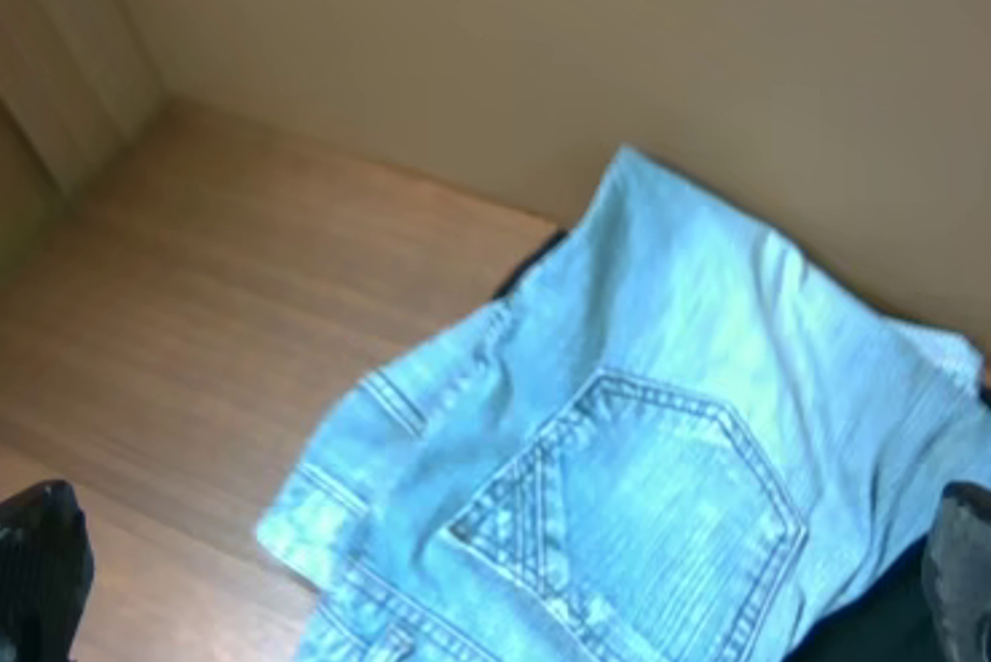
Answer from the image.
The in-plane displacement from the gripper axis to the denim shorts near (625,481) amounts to 5.1 cm to the right and 21.1 cm down.
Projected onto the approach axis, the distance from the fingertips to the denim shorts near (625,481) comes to 23.5 cm.
